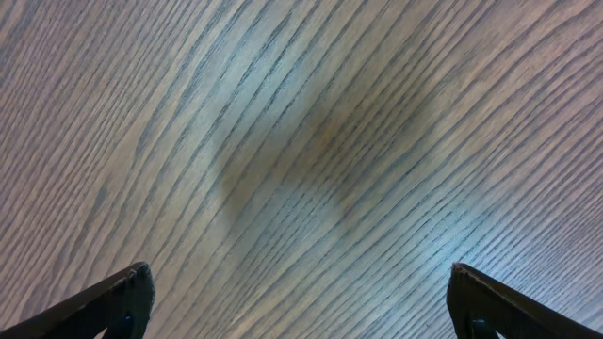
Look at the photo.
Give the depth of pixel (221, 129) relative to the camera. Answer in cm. Its depth is about 15.2 centimeters.
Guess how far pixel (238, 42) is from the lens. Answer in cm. Depth: 14.3 centimeters.
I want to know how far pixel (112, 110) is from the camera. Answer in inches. Around 6.0 inches.
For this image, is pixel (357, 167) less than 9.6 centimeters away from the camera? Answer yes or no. no
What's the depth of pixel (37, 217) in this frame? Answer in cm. Maybe 16.7 centimeters.
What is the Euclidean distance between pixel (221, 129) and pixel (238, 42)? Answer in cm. Estimated: 4.2 centimeters.
